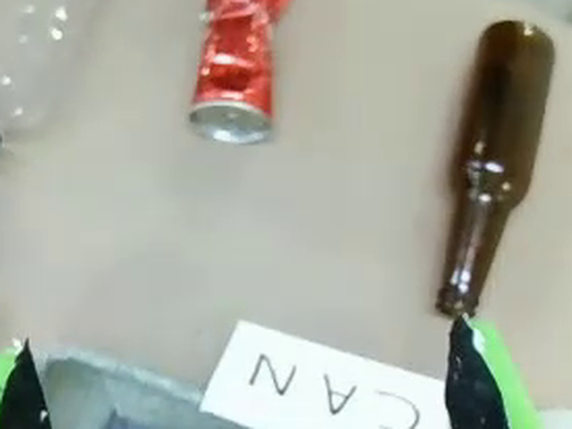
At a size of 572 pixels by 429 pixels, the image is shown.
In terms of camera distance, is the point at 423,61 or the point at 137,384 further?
the point at 423,61

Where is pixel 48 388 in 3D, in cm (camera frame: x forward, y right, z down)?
(39.9, -13.0, 9.8)

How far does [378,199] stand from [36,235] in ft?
0.722

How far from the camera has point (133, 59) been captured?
1.619 ft

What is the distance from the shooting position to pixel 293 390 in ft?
1.261

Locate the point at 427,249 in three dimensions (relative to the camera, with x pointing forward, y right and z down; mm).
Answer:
(485, 92, 23)

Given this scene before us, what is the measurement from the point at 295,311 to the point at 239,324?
5.0 centimetres

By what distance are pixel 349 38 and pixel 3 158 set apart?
0.814ft

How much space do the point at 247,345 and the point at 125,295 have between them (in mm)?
93

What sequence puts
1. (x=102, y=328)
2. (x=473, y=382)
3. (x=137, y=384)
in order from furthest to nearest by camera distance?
1. (x=102, y=328)
2. (x=137, y=384)
3. (x=473, y=382)

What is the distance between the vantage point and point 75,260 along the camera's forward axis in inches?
18.11

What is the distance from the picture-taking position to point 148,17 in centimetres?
50.1

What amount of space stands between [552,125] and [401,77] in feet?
0.378

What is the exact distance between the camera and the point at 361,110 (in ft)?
1.647

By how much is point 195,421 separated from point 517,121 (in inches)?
10.55

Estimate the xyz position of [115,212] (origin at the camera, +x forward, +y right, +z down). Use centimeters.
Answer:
(46.9, -10.8, -0.1)

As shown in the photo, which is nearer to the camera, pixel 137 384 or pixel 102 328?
pixel 137 384

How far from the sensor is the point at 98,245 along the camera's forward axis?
463 mm

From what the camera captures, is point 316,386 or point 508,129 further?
point 508,129

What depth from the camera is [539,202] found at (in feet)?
1.642

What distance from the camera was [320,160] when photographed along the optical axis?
491 mm

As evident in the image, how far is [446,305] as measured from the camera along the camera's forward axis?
44.7cm

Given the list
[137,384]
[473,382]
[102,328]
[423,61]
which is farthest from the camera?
[423,61]
